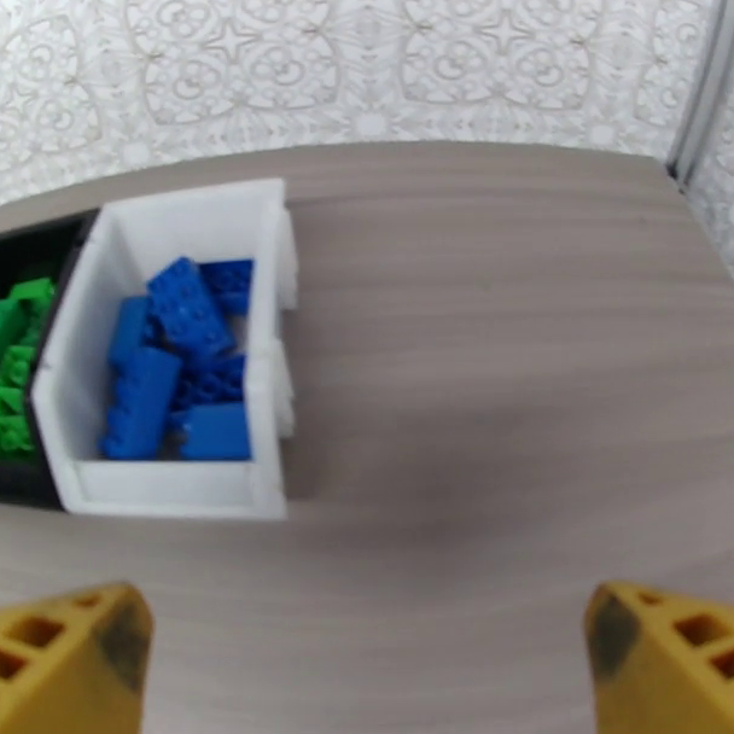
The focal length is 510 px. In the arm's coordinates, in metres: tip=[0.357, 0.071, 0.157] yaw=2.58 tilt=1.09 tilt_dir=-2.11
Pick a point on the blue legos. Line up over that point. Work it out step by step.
Blue legos: at (179, 314)
Going straight down, the gripper lands at: (396, 654)
Offset right in the picture: about -0.120 m
Offset up in the picture: about 0.174 m
Picture right, in the arm's axes = (cos(yaw), sin(yaw)) = (cos(2.58), sin(2.58)) = (-0.846, 0.533)
Picture up, in the arm's axes = (-sin(yaw), cos(yaw)) = (-0.533, -0.846)
Move = offset right * picture right + offset up * picture up = -0.120 * (-0.846, 0.533) + 0.174 * (-0.533, -0.846) = (0.009, -0.211) m
New position = tip + move = (0.357, 0.071) + (0.009, -0.211) = (0.366, -0.140) m
Length of the move = sqrt(0.009^2 + (-0.211)^2) = 0.211 m
Already lined up (within 0.02 m)? 0.211 >= 0.02, so no
